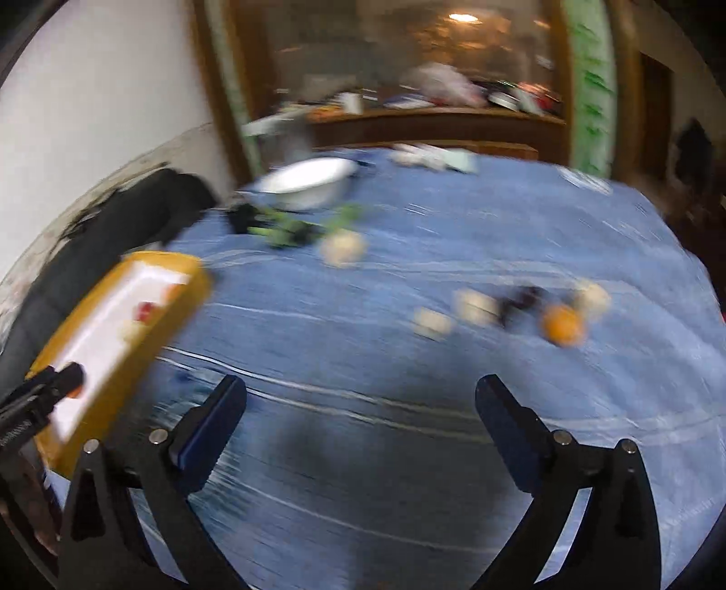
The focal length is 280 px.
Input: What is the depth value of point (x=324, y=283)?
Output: Estimated at 27.4 centimeters.
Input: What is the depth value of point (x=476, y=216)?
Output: Estimated at 32.8 centimeters.
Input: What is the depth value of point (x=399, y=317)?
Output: Estimated at 22.8 centimeters.
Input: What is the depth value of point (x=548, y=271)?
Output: Estimated at 23.0 centimeters.
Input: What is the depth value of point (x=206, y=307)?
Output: Estimated at 29.1 centimeters.
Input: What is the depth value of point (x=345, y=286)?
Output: Estimated at 26.5 centimeters.
